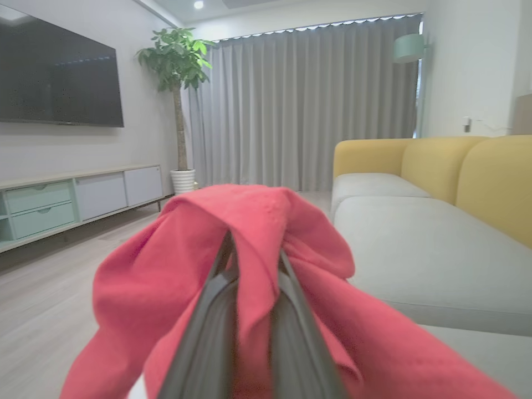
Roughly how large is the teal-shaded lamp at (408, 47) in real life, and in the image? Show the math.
Real size ≈ 25.3 cm
Endpoints: (407, 35), (410, 61)
Size in pixels = sqrt((410 - 407)^2 + (61 - 35)^2) = 26 px
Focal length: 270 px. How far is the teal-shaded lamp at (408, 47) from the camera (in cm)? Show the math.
Depth = focal length * real size / size in pixels = 270 * 25.3 / 26 = 262.7 cm
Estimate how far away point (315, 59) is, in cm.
348.1
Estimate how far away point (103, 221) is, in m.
2.547
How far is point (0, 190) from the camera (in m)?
1.488
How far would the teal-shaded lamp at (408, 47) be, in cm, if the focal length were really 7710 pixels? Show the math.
Depth = focal length * real size / size in pixels = 7710 * 25.3 / 26 = 7502.4 cm
